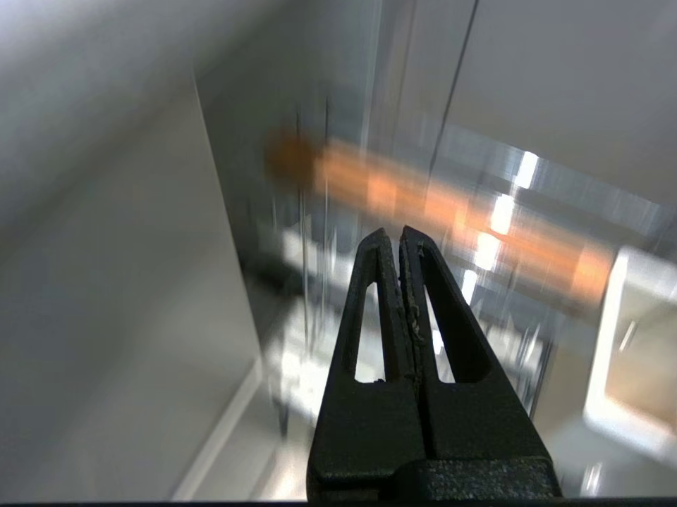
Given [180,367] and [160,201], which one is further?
[180,367]

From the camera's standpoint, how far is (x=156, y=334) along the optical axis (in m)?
0.276

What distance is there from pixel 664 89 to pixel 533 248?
0.234 m

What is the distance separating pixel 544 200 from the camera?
2.107ft

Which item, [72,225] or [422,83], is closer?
[72,225]

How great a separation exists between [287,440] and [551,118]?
0.683 meters

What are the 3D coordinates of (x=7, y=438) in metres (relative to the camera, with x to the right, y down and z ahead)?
(-0.135, 0.076, 0.192)

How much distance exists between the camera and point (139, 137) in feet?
0.664

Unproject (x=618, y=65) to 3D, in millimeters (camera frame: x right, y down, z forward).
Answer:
(294, -199, 474)

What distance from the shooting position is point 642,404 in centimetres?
34.1

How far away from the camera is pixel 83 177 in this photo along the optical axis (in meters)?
0.182

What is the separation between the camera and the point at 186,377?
34.0cm

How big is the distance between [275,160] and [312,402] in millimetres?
419

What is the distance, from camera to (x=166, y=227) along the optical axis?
0.807 feet

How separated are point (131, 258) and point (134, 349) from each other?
0.062 meters

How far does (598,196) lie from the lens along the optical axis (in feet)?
1.963

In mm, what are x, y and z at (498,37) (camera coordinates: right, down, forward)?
(177, -240, 507)

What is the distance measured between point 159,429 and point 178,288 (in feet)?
0.388

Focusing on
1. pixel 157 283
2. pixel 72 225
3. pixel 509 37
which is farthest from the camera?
pixel 509 37

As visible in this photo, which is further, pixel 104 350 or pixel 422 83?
pixel 422 83

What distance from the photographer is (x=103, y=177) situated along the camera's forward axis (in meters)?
0.190

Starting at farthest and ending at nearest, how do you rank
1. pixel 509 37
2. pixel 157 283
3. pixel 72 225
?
pixel 509 37 > pixel 157 283 > pixel 72 225

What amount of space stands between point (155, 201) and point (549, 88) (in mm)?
473
